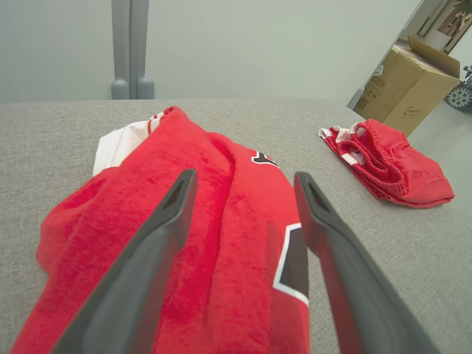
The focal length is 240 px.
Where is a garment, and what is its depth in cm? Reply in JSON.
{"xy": [399, 174], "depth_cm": 25.9}
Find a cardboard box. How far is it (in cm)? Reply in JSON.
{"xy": [404, 93], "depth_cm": 90.5}
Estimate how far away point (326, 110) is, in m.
0.411
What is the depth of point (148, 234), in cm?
7.6
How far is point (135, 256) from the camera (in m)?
0.070
